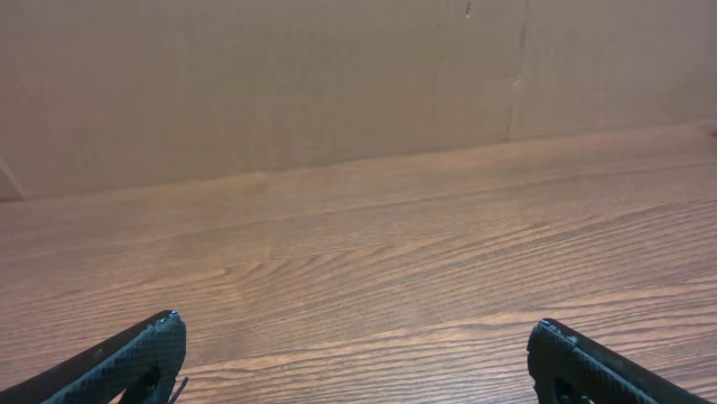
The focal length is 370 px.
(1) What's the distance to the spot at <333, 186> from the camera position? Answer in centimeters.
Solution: 54.7 centimeters.
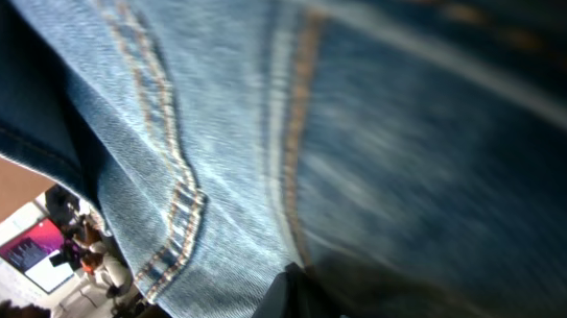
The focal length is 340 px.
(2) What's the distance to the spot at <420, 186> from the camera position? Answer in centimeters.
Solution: 6.4 centimeters.
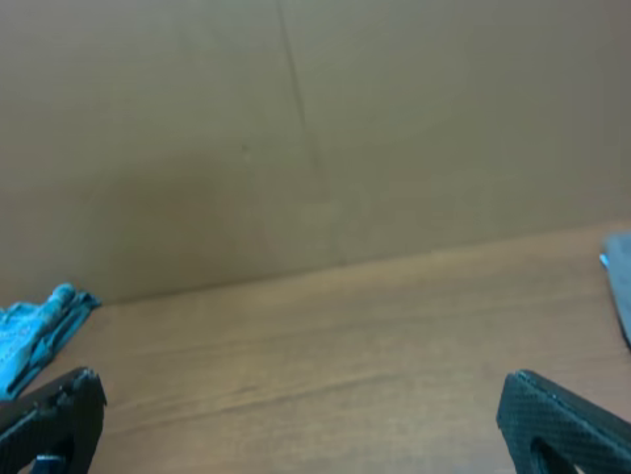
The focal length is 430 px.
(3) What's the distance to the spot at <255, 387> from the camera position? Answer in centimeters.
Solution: 49.8 centimeters.
